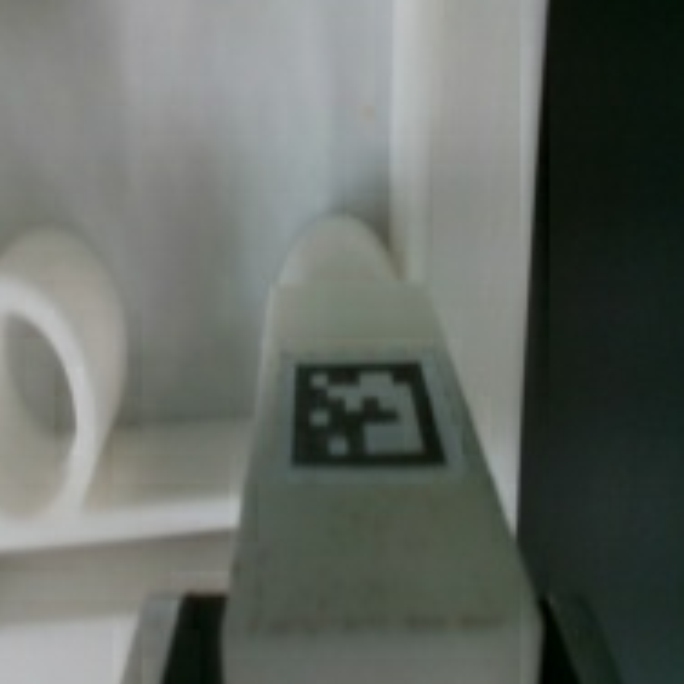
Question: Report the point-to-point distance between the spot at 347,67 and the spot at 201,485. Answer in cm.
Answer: ~6.1 centimeters

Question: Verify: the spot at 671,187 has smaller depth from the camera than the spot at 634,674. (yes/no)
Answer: Yes

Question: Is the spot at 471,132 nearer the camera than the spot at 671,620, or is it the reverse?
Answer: The spot at 471,132

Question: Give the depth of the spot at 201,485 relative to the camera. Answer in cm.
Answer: ~12.3 centimeters

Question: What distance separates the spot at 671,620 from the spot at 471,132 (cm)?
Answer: ~11.5 centimeters

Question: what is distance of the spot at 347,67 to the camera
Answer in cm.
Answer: ~12.9 centimeters

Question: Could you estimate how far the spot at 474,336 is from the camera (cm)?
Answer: ~11.7 centimeters

